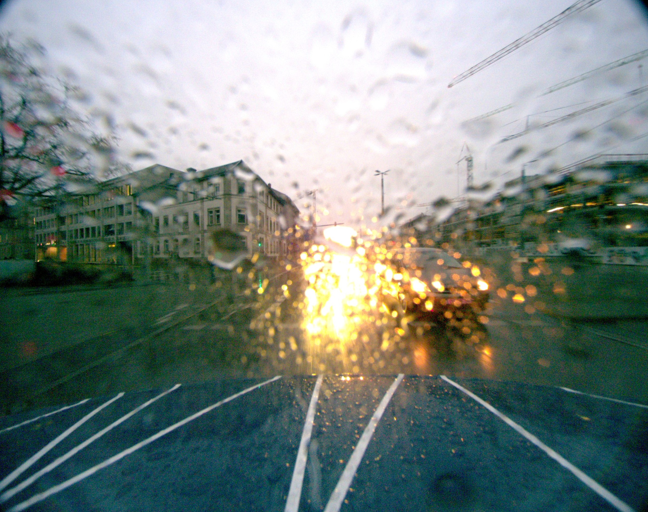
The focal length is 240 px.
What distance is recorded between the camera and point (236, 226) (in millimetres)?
31381

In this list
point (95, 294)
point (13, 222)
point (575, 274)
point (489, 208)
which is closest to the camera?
point (575, 274)

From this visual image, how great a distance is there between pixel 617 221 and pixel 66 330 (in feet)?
241

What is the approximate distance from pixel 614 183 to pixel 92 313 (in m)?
65.5

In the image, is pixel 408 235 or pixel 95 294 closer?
pixel 95 294

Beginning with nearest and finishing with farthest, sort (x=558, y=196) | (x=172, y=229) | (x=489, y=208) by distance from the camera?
(x=172, y=229), (x=558, y=196), (x=489, y=208)

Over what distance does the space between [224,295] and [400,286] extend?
708cm

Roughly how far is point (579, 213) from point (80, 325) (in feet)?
208

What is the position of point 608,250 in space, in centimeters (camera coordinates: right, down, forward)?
(3507, -69, 2975)

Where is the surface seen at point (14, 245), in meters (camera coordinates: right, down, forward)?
(-100.81, -3.57, 76.38)

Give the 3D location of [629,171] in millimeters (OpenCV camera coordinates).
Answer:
(53889, -14976, 42679)

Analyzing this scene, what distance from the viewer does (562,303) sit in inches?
248

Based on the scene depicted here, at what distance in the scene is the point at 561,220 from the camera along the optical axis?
53501mm

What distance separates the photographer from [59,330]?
5.40 metres

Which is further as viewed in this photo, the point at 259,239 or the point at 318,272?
the point at 259,239

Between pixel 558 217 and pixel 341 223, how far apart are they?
4676cm

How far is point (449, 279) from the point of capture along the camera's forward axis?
5783 mm

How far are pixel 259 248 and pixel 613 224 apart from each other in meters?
65.0

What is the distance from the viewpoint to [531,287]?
85.4 feet

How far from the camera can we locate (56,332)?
532 cm

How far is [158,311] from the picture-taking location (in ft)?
23.7

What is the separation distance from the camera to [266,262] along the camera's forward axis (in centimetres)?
3668

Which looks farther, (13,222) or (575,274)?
(13,222)
